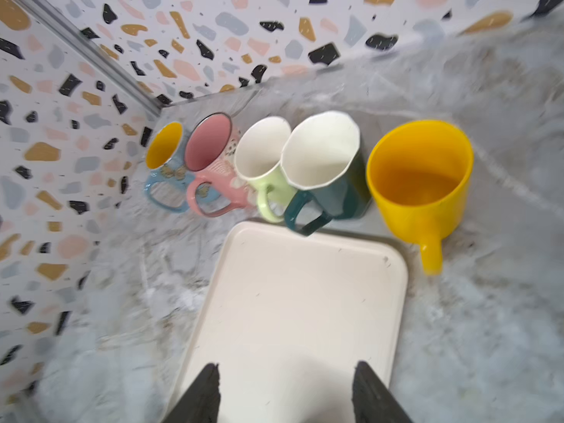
Operator: From the wrist camera's view, on which side of the gripper, right or left, could another object sit without sharing the pink mug seen at [216, 135]'s side?
Robot: right
Operator: If an editor dragged the two together until they overlapped, respecting occlusion by depth, which of the yellow mug seen at [421, 159] or the pink mug seen at [216, 135] would stay fully visible?
Robot: the yellow mug
Operator: A horizontal scan of the image sees the yellow mug seen at [421, 159] before the pink mug seen at [216, 135]. At which edge, left or right, does the scan finish?
Robot: left
